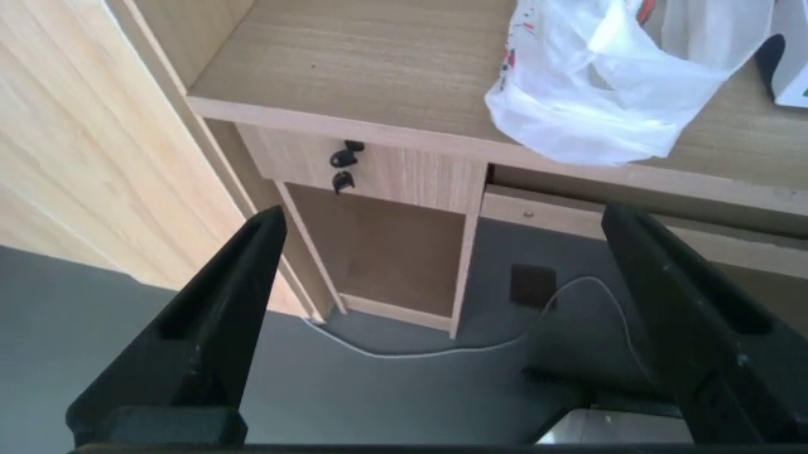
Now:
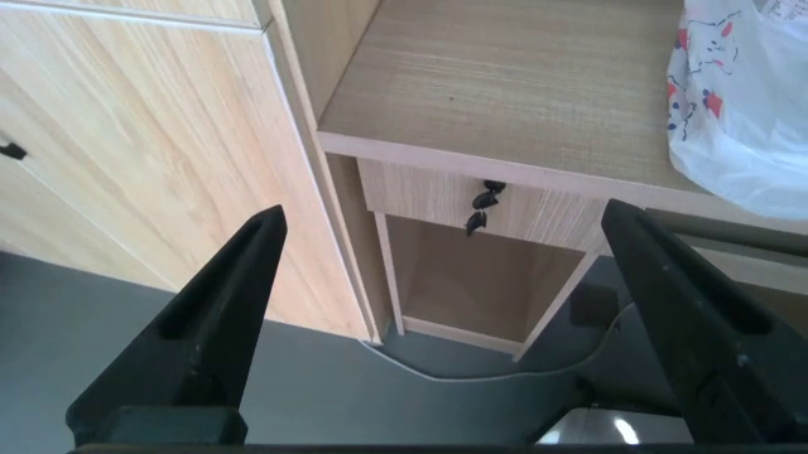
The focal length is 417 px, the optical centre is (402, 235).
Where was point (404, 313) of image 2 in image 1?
[341, 290]
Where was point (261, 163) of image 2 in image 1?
[146, 128]
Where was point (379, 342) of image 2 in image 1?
[321, 320]
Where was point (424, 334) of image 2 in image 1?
[365, 313]
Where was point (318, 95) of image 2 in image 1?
[184, 62]
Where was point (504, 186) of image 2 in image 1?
[363, 145]
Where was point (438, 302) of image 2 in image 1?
[374, 279]
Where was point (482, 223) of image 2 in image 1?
[349, 184]
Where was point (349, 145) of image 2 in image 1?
[218, 109]
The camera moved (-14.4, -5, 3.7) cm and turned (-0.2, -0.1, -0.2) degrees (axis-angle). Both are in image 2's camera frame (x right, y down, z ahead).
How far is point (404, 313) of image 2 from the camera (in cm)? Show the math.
Same point in image 1: (341, 290)
Lens distortion: small
With the camera's turn undone = (341, 290) rotated by (0.2, 0.1, 0.2) degrees = (342, 288)
Disparity in x = 342 − 404 = -62 px
Pixels from centre = 342 − 402 = -60 px
Depth = (focal length × move right − pixels from centre × move ahead) ÷ disparity = (417 × (-14.4) − (-60) × 3.7) ÷ (-62) = (-6004.8 − (-222)) ÷ (-62) = -5782.8 ÷ (-62) = 93.3 cm
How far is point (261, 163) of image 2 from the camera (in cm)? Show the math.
Same point in image 1: (146, 128)
Lens distortion: small
With the camera's turn undone = (146, 128) rotated by (0.2, 0.1, 0.2) degrees = (147, 126)
Disparity in x = 147 − 261 = -114 px
Pixels from centre = 147 − 402 = -255 px
Depth = (focal length × move right − pixels from centre × move ahead) ÷ disparity = (417 × (-14.4) − (-255) × 3.7) ÷ (-114) = (-6004.8 − (-943.5)) ÷ (-114) = -5061.3 ÷ (-114) = 44.4 cm
